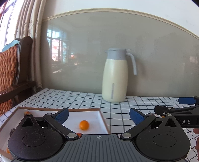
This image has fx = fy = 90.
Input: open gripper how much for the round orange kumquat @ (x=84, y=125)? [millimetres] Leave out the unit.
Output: 32
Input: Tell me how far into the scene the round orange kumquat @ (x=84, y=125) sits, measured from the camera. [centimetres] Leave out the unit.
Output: 26.3
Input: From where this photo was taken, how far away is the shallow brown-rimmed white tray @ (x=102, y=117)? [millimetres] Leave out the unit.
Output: 281
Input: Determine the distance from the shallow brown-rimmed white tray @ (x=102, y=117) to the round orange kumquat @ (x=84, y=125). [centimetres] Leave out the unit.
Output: 6.0
